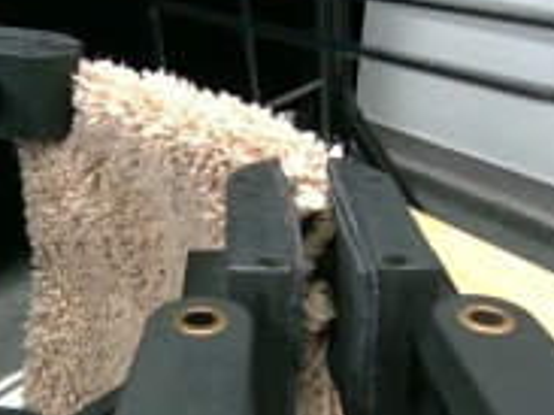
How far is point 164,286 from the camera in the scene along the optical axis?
0.16 metres

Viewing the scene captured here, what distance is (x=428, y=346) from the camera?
7.4cm

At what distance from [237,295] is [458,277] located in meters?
0.49

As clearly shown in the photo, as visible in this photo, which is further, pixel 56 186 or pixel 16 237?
pixel 16 237

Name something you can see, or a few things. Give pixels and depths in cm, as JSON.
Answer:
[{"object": "towel", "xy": [137, 186], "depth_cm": 15.9}]

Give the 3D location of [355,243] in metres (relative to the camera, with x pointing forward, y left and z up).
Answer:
(0.088, -0.010, -0.005)

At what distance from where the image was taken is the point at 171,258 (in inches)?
6.15

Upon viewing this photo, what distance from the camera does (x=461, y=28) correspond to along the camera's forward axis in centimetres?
154.8

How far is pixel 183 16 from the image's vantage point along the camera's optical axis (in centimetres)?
141.8

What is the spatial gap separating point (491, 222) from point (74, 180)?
4.976ft

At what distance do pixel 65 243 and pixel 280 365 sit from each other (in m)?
0.12

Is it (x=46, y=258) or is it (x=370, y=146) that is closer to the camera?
(x=46, y=258)

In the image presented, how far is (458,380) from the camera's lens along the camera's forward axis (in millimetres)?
66

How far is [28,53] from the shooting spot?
156mm

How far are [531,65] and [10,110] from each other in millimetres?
1472

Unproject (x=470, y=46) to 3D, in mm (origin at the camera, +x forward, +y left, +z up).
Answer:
(1552, -455, 379)

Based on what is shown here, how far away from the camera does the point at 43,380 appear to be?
0.648ft

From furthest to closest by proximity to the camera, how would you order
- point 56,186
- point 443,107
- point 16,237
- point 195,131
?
1. point 443,107
2. point 16,237
3. point 56,186
4. point 195,131
